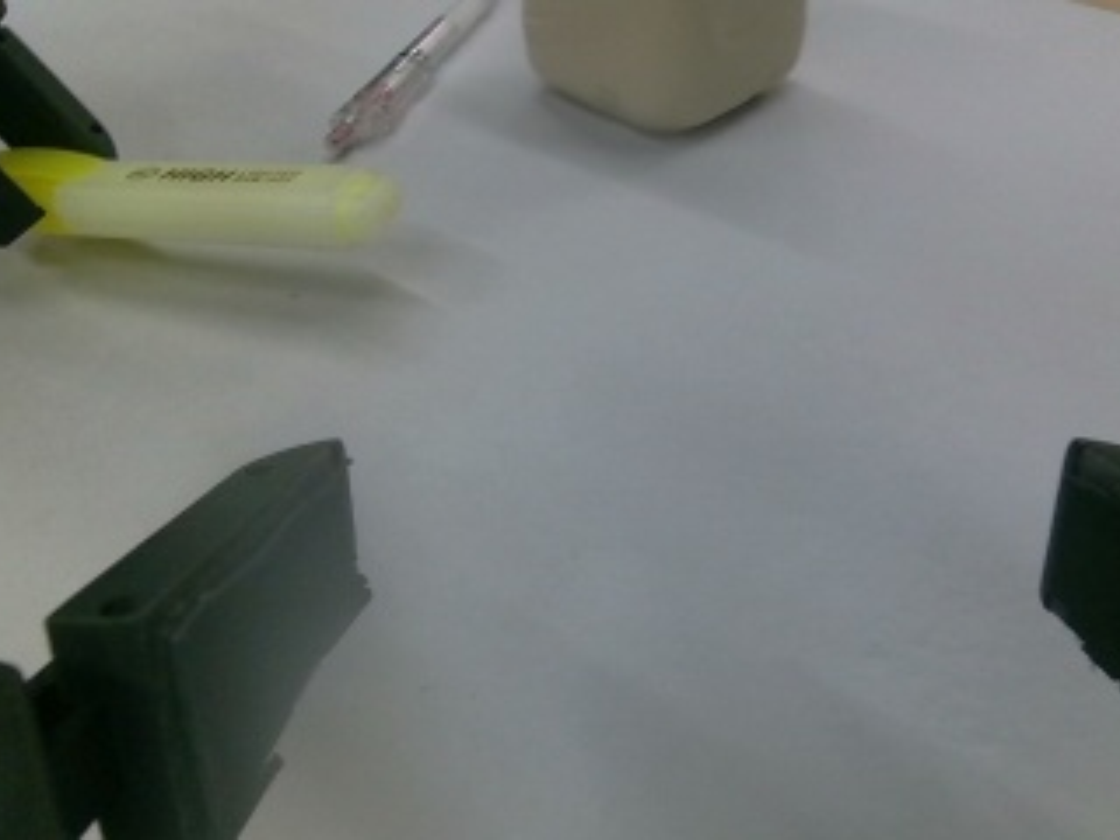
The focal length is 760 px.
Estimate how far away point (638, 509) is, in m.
0.154
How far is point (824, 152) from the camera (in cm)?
25.0
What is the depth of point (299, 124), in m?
0.262
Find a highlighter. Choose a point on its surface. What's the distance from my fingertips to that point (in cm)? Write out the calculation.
Where the fingertips would meet: pixel (689, 463), depth ≈ 11.2 cm
Highlighter: pixel (292, 204), depth ≈ 18.1 cm
Ahead = object depth - fingertip depth = 18.1 - 11.2 = 6.9 cm
Right of the fingertips ≈ -8.9 cm
Down from the fingertips ≈ -5.8 cm
Total distance = sqrt(ahead^2 + right^2 + down^2) = sqrt(6.9^2 + (-8.9)^2 + (-5.8)^2) = 12.7 cm
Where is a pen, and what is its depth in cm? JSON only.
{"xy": [376, 110], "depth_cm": 25.4}
